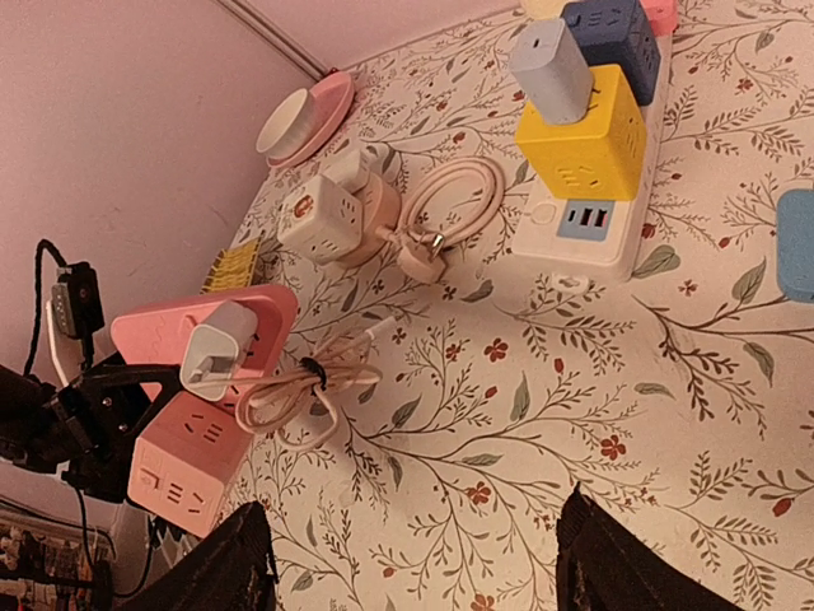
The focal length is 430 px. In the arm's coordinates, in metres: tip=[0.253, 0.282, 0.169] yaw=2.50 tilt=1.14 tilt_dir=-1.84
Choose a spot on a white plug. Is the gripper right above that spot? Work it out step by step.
White plug: at (219, 344)
Where the gripper would land: (597, 521)
Gap right in the image ≈ -0.124 m
Gap up in the image ≈ 0.087 m
Image right, in the arm's axes = (cos(yaw), sin(yaw)) = (cos(2.50), sin(2.50)) = (-0.801, 0.598)
Image up, in the arm's axes = (-sin(yaw), cos(yaw)) = (-0.598, -0.801)
Move = gap right × image right + gap up × image up = -0.124 × (-0.801, 0.598) + 0.087 × (-0.598, -0.801) = (0.047, -0.144) m
New position = tip + move = (0.253, 0.282) + (0.047, -0.144) = (0.300, 0.138) m
Distance to move = √(0.047² + (-0.144)²) = 0.151 m
Lined up (within 0.02 m)? 0.151 ≥ 0.02, so no
